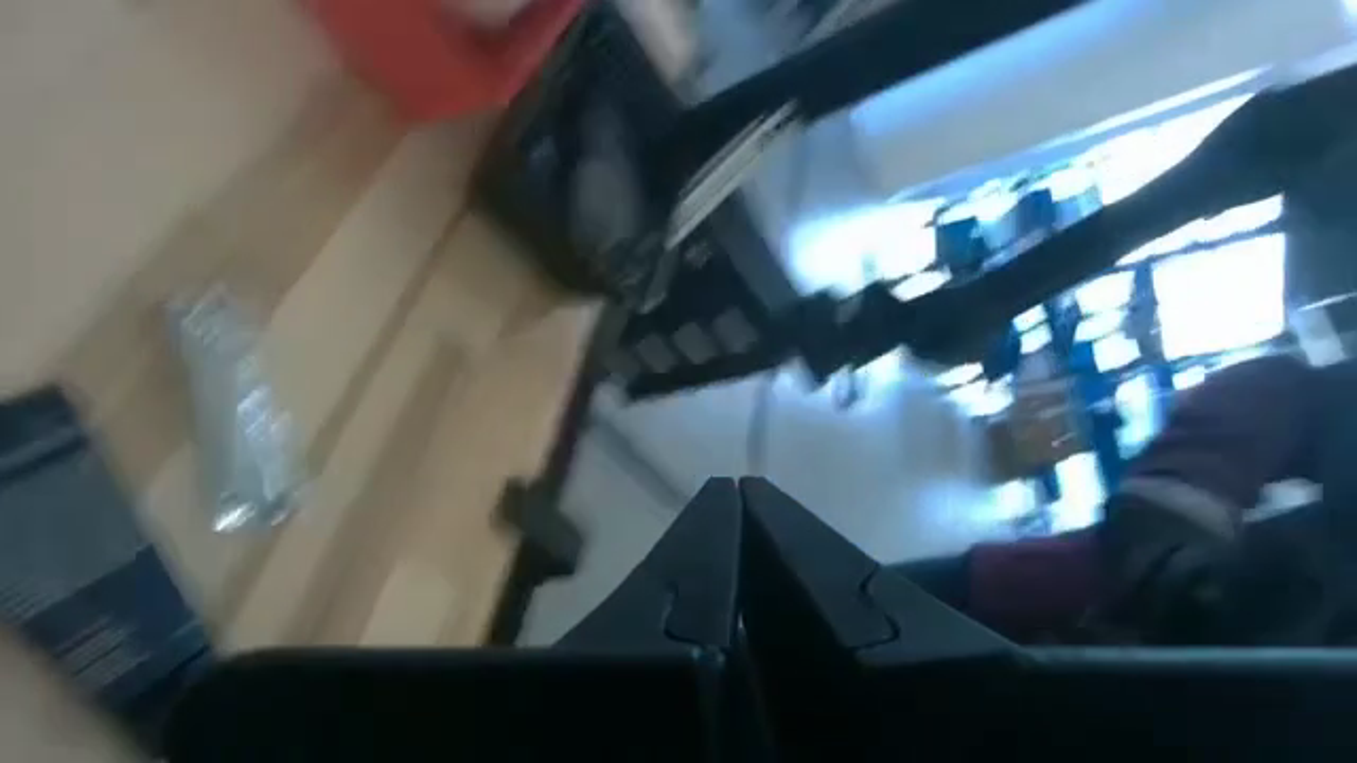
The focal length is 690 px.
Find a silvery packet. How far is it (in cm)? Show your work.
Pixel: (234, 416)
Opposite edges: (211, 292), (259, 522)
Span in the image = sqrt((259 - 211)**2 + (522 - 292)**2) = 235 px
Real span ~ 8.1 cm
Depth = focal length * real span / span in the image = 690 * 8.1 / 235 = 23.8 cm
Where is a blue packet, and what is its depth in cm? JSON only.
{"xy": [64, 530], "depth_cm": 18.3}
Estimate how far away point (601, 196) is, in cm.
37.8
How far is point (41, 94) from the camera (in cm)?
20.6
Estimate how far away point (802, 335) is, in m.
0.630
